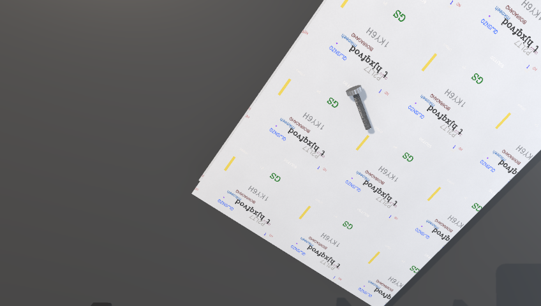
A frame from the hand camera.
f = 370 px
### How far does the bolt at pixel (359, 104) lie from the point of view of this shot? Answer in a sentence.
From where the picture was taken, the bolt at pixel (359, 104) is about 8.9 inches away.

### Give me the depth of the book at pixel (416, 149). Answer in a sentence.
The book at pixel (416, 149) appears at a camera distance of 9.4 inches.

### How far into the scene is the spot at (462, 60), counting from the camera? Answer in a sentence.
The spot at (462, 60) has a depth from the camera of 8.7 inches.

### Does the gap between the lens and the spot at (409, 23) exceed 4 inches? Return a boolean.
true

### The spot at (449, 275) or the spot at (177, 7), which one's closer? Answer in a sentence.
For the spot at (177, 7) versus the spot at (449, 275), closer to the camera is the spot at (177, 7).

